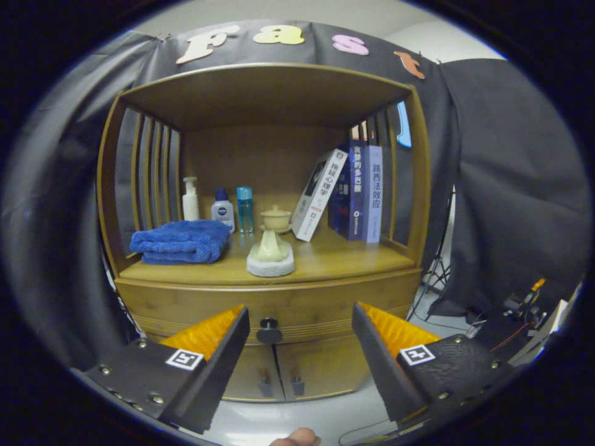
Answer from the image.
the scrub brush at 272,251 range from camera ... 0.296m
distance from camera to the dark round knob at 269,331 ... 0.235m
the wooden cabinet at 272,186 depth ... 0.604m
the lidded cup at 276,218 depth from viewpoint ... 0.512m
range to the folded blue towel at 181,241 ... 0.309m
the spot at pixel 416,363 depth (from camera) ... 0.052m
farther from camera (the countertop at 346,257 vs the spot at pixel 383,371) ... the countertop at 346,257
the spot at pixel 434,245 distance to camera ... 0.927m
